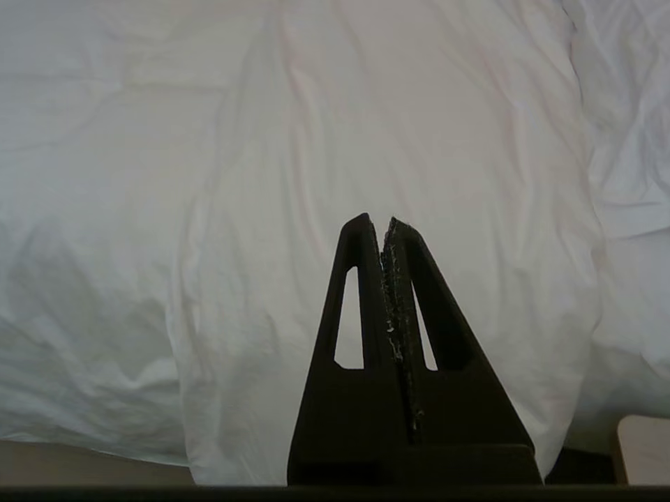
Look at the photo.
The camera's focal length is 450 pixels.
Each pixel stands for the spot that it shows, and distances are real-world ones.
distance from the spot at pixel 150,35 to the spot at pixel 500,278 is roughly 61.4cm
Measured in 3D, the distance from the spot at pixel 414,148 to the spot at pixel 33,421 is 61.0cm.
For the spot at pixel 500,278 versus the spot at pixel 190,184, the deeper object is the spot at pixel 190,184.
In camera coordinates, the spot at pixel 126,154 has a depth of 49.6cm.
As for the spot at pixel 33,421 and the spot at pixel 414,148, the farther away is the spot at pixel 33,421.
